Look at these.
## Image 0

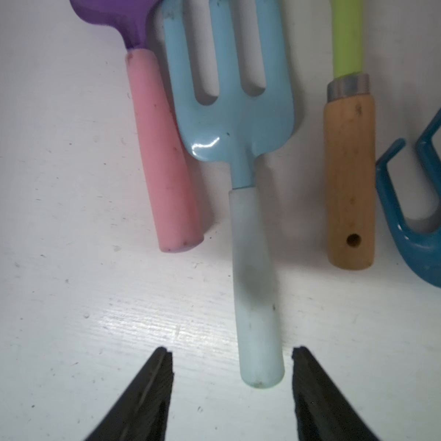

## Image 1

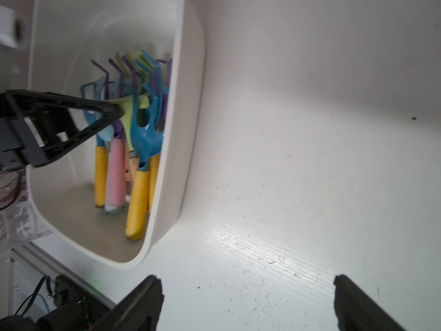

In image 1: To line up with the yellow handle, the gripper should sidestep left.
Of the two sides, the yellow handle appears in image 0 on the right.
